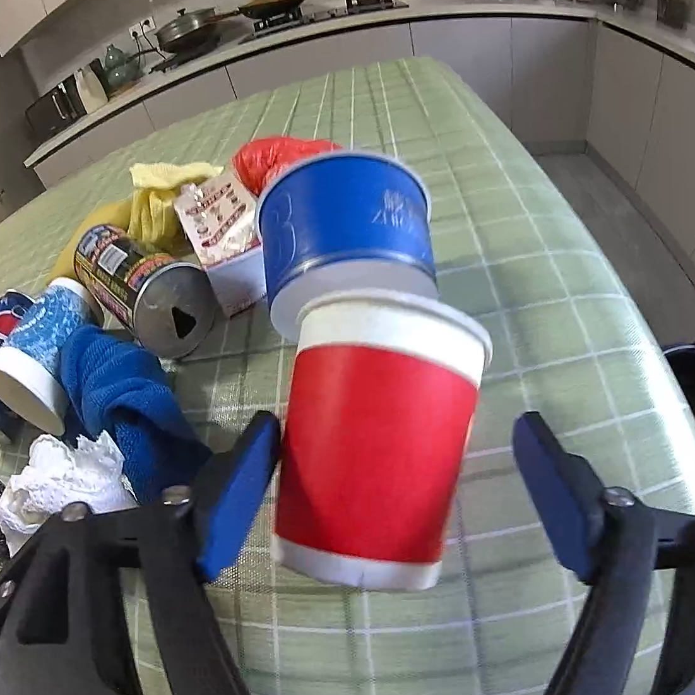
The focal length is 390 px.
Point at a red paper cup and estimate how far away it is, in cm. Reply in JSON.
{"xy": [389, 368], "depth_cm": 10.0}
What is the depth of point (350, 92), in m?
0.40
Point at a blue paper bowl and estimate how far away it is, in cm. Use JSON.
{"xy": [344, 220], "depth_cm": 13.3}
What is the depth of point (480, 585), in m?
0.11
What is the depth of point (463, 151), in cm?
28.1
